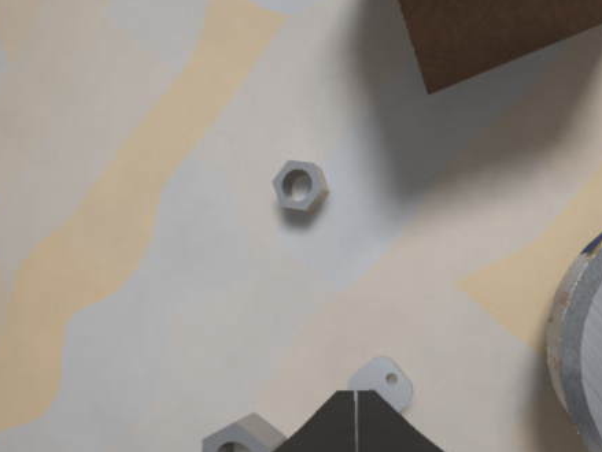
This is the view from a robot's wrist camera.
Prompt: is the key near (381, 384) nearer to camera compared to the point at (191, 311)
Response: yes

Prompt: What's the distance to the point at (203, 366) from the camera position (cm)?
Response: 18.0

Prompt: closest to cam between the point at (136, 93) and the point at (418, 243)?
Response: point at (418, 243)

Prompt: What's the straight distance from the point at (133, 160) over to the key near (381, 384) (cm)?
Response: 13.0

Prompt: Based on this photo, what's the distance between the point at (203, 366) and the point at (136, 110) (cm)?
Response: 10.4

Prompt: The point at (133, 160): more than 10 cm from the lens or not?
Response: yes

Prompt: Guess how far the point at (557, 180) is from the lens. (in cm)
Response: 14.1

